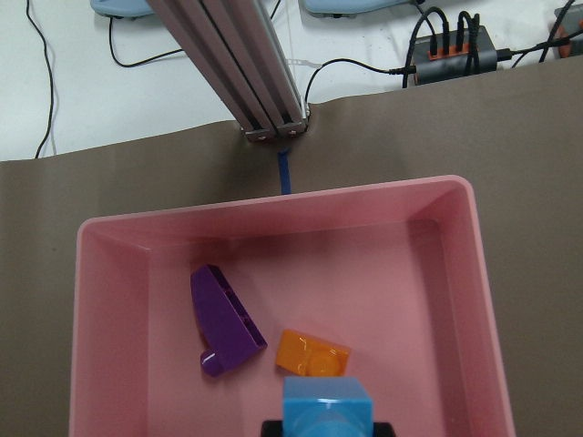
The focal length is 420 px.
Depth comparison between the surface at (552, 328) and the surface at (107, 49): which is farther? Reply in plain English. Of the surface at (552, 328) and the surface at (107, 49), the one sitting further away is the surface at (107, 49).
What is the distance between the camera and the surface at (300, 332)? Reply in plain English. The estimated depth of the surface at (300, 332) from the camera is 36.9cm.
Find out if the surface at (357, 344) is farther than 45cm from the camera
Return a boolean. False
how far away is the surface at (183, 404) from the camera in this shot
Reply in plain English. Seen from the camera, the surface at (183, 404) lies at a depth of 37.2cm.
